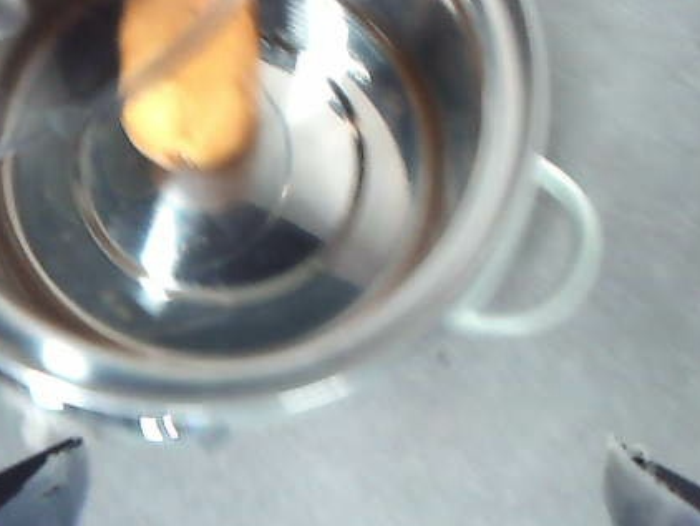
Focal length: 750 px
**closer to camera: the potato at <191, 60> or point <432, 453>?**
potato at <191, 60>

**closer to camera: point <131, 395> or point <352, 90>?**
point <131, 395>

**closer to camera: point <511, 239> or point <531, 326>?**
point <511, 239>

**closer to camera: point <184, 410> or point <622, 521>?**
point <622, 521>

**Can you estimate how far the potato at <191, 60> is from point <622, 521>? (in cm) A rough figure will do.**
23

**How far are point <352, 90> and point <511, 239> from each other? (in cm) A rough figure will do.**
13

